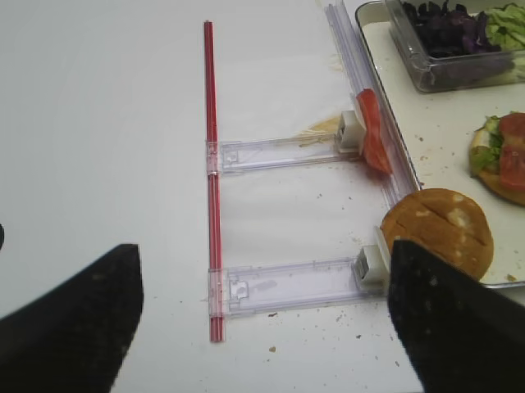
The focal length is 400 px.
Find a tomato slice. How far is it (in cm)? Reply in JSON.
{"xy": [374, 153], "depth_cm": 35.7}
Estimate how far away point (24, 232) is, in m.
0.369
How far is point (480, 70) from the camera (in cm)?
42.3
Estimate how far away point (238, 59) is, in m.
0.490
